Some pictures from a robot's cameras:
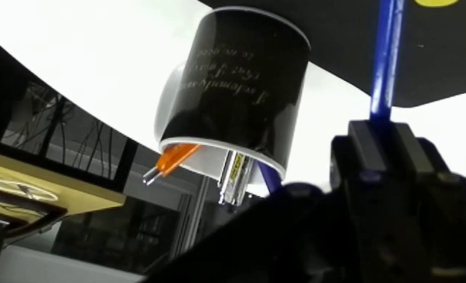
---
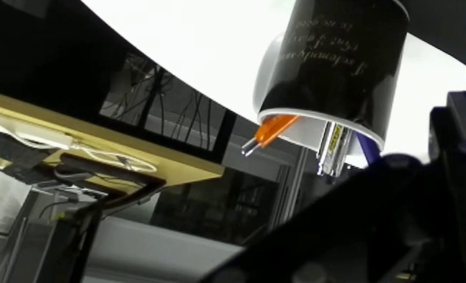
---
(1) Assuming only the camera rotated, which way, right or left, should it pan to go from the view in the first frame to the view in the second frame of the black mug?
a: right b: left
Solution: b: left
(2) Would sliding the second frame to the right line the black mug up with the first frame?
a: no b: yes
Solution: a: no
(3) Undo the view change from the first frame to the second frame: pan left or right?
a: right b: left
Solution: a: right
